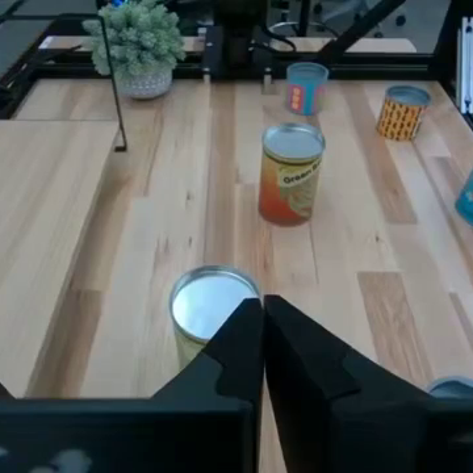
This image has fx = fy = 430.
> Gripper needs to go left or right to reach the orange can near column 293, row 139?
Right, I think.
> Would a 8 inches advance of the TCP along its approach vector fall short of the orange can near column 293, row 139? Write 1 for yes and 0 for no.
1
